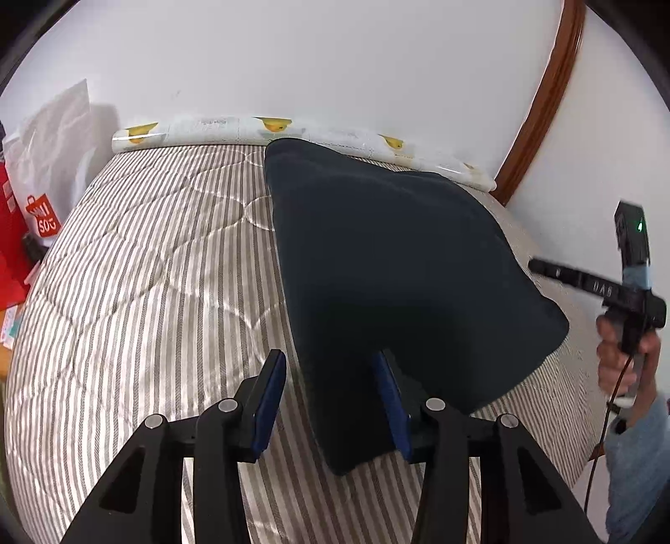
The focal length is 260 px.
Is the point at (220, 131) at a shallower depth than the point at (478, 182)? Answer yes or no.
Yes

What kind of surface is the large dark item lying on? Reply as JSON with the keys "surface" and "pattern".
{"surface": "mattress or quilted bedding", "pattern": "striped"}

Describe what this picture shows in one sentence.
A dark, cushion-like fabric item lies on a striped quilted bed between two black gripper jaws, while a hand on the right holds a black device and bags stand on the left.

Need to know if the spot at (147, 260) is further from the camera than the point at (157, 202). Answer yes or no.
No

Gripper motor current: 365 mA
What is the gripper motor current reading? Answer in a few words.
365 mA

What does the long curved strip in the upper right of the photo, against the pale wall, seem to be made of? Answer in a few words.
Brown wood

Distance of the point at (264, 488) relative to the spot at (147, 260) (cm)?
19.7 centimetres

